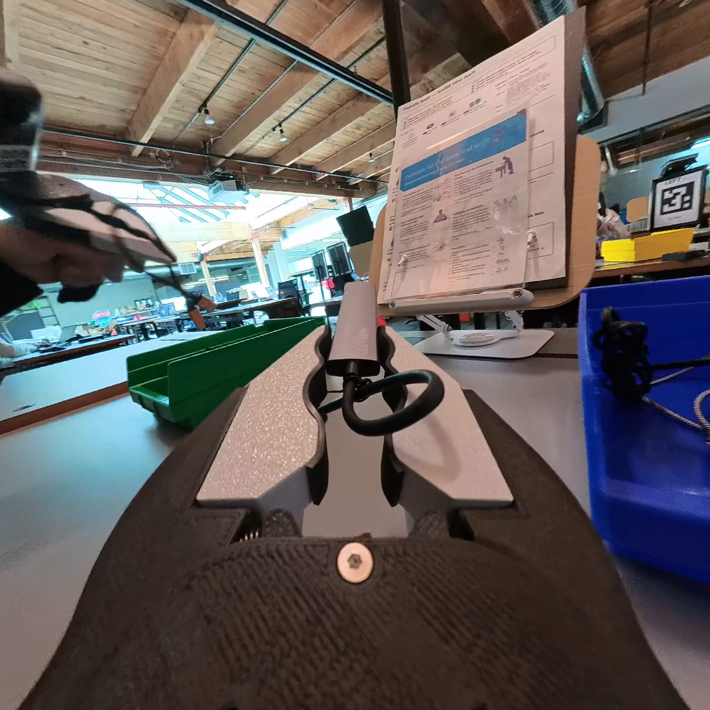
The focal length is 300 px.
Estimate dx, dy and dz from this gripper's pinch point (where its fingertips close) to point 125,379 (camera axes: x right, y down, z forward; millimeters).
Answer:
(-557, 74, 571)

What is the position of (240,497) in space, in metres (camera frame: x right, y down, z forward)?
(-0.024, 0.030, 0.063)

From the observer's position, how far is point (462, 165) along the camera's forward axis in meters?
0.490

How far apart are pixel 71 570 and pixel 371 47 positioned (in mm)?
5113

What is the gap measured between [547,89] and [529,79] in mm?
46

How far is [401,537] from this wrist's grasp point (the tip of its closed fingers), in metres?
0.139

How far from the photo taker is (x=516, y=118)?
1.463 ft

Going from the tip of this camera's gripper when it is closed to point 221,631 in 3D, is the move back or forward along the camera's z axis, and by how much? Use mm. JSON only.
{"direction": "back", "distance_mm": 110}

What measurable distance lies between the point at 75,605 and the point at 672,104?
26.507 ft

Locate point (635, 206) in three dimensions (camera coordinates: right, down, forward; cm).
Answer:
(272.9, -144.6, 290.2)

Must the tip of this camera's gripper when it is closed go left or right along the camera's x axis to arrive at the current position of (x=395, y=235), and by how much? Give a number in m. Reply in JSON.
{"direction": "right", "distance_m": 0.074}

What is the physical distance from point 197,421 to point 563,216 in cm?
55.2

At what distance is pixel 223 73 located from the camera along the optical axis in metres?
3.545

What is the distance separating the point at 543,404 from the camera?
1.022 ft

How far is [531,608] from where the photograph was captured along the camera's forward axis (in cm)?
4.5

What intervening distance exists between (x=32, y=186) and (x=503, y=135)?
58.3cm

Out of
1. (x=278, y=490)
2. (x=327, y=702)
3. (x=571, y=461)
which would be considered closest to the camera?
(x=327, y=702)

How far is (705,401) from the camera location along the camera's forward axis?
265 mm

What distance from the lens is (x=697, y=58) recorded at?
441.4cm

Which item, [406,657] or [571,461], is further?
[571,461]

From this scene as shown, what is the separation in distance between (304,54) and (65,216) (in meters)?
3.868

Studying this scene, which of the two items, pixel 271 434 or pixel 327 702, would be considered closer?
pixel 327 702

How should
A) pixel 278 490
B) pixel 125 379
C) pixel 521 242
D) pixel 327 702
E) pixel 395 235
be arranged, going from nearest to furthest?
pixel 327 702
pixel 278 490
pixel 521 242
pixel 395 235
pixel 125 379

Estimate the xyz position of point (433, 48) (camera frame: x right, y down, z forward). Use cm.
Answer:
(97.2, -380.9, 370.3)

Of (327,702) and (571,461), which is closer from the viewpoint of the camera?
(327,702)

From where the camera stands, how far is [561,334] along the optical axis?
0.527m

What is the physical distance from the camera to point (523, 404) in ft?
1.055
